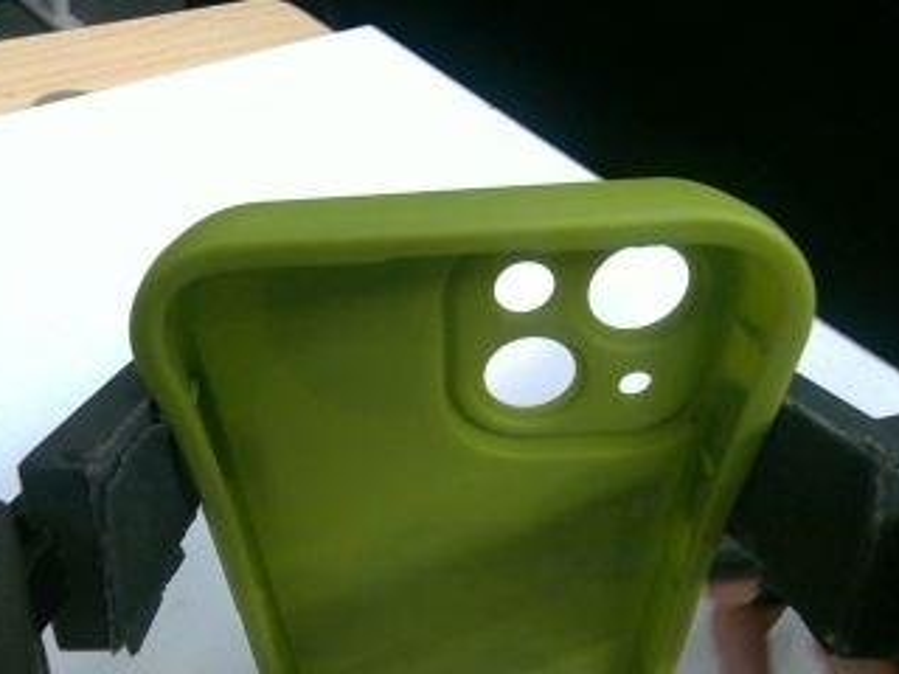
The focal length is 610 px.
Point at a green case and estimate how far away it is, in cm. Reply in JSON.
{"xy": [467, 523], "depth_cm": 9.2}
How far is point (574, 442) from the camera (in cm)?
8.5
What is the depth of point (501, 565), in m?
0.098
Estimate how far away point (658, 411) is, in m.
0.083
